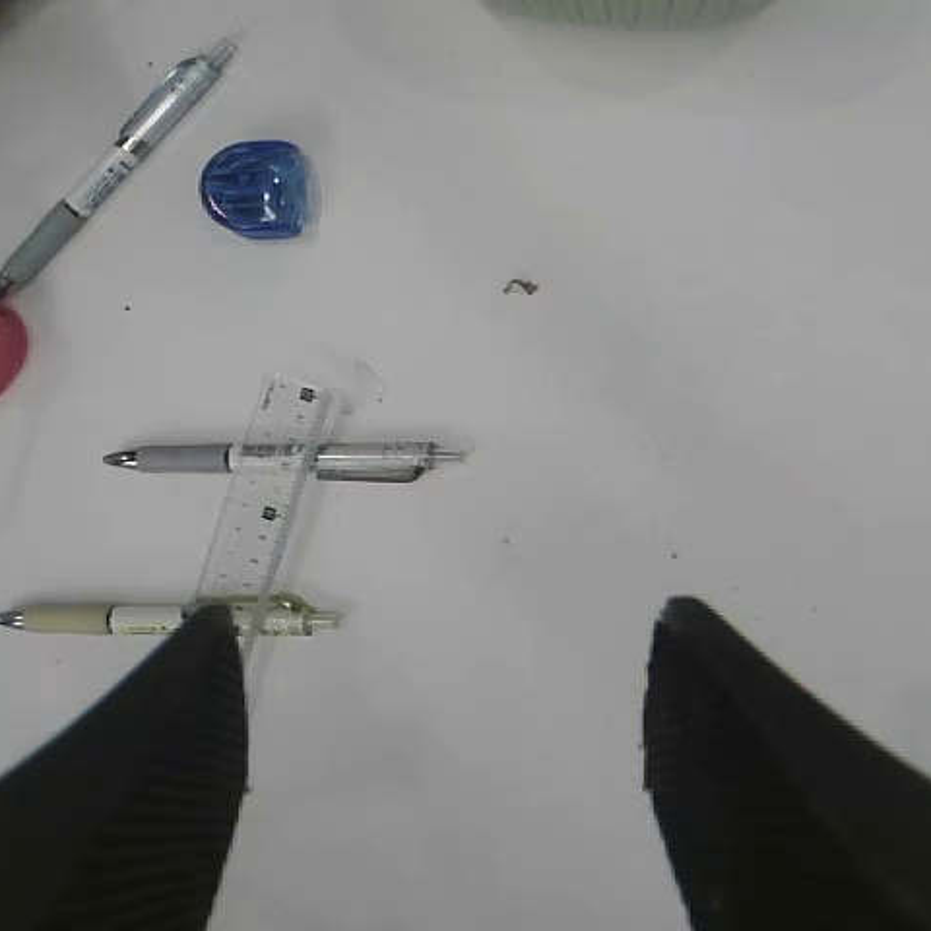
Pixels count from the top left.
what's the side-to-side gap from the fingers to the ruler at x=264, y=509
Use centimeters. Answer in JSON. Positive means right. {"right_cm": -6.6}
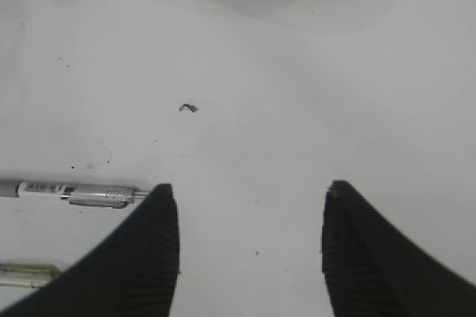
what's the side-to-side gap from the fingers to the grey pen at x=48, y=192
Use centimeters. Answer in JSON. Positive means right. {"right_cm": -14.1}
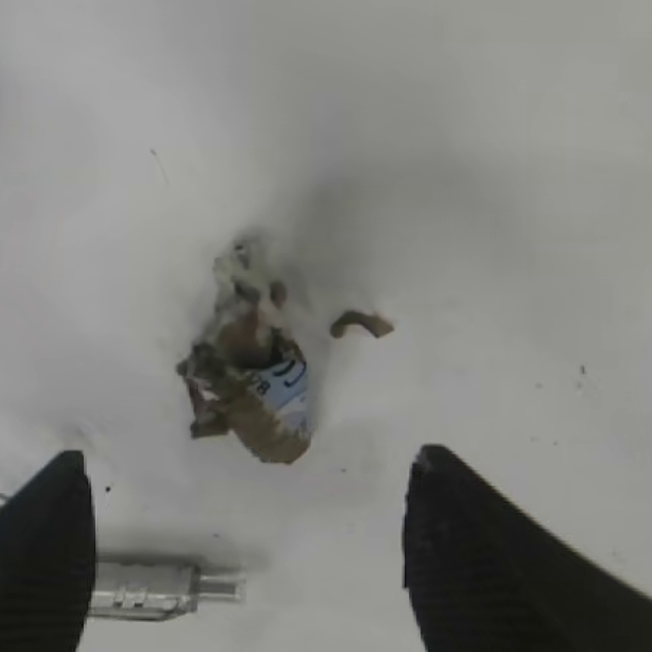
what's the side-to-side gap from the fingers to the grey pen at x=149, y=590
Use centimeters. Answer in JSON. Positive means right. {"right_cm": -2.2}
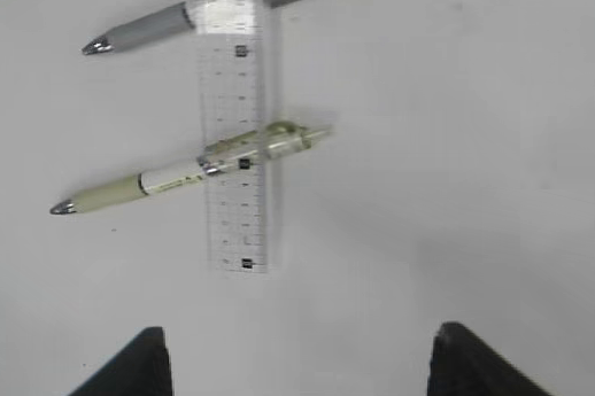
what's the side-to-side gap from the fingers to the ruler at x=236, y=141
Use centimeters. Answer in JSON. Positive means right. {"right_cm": -2.5}
